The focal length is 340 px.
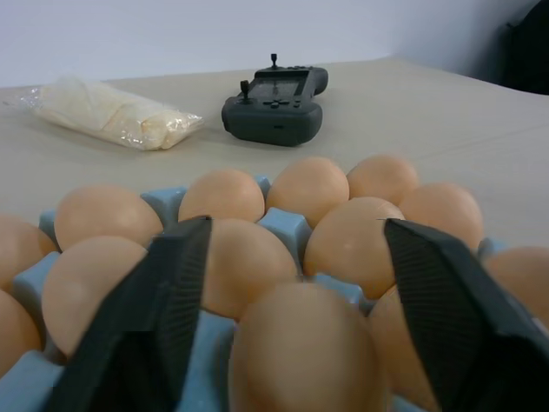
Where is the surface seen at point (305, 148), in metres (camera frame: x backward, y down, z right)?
(-0.328, -0.056, 0.029)

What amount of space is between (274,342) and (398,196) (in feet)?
0.388

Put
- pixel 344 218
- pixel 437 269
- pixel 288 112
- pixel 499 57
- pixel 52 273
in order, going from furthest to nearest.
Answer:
pixel 499 57 > pixel 288 112 > pixel 344 218 > pixel 52 273 > pixel 437 269

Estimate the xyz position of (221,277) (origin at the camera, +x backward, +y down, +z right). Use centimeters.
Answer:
(-11.4, 2.4, -1.8)

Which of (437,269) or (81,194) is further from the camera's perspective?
(81,194)

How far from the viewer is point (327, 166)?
0.596ft

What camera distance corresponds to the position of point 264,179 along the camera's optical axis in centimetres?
18.9

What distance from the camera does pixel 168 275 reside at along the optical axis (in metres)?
0.067

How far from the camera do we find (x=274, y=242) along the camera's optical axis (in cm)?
12.9

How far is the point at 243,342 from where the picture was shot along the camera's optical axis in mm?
99

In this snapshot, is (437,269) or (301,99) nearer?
(437,269)

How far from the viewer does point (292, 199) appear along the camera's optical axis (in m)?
0.171

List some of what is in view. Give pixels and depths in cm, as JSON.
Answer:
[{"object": "egg", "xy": [302, 354], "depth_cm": 8.5}]

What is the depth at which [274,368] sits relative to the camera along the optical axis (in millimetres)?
86

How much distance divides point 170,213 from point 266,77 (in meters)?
0.301

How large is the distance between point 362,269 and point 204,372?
2.60 inches

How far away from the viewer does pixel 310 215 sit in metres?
0.164

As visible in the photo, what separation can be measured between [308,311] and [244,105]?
0.267 metres
